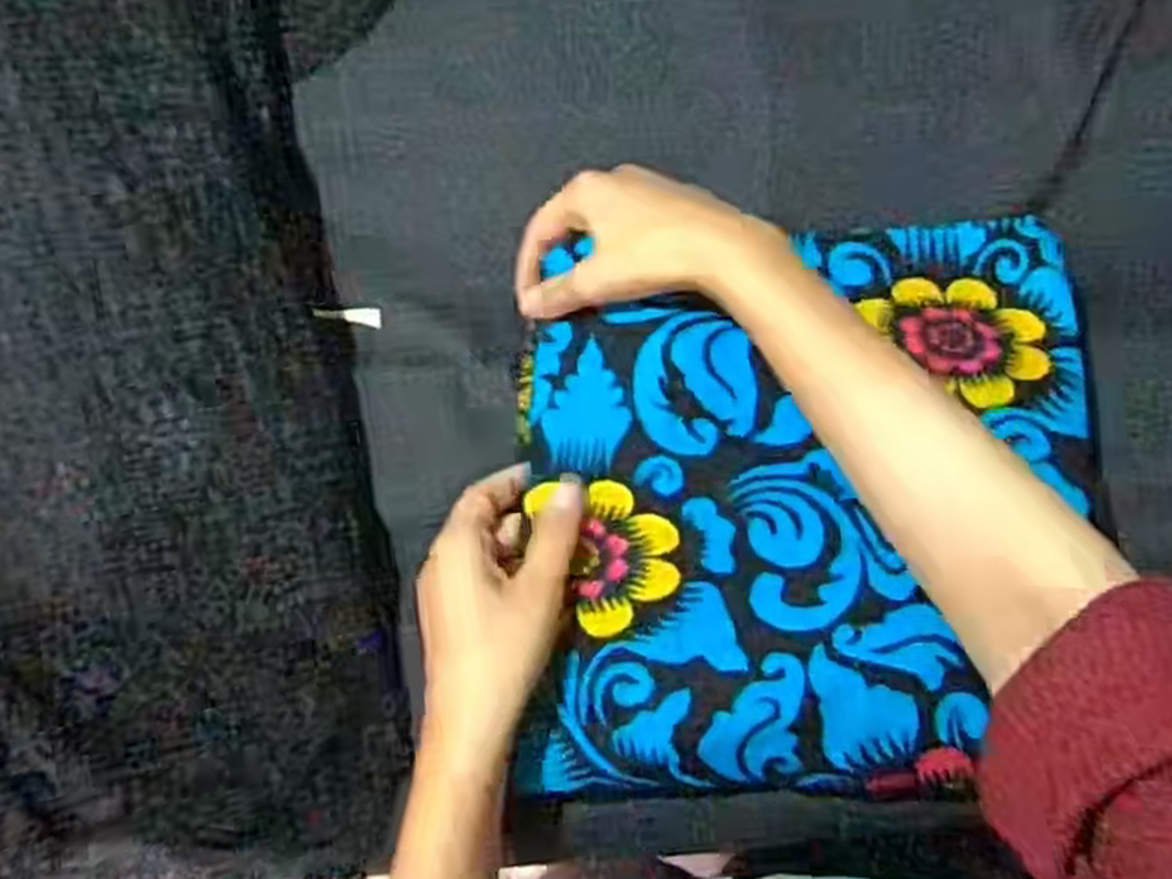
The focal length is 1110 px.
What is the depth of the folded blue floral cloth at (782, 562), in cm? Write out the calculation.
Endpoints: (527, 505), (1110, 505)
Physical span ≈ 26.0 cm
Span in pixels = 1110 - 527 = 583 px
Distance = focal length · physical span / span in pixels = 1110 · 26.0 / 583 = 49.5 cm
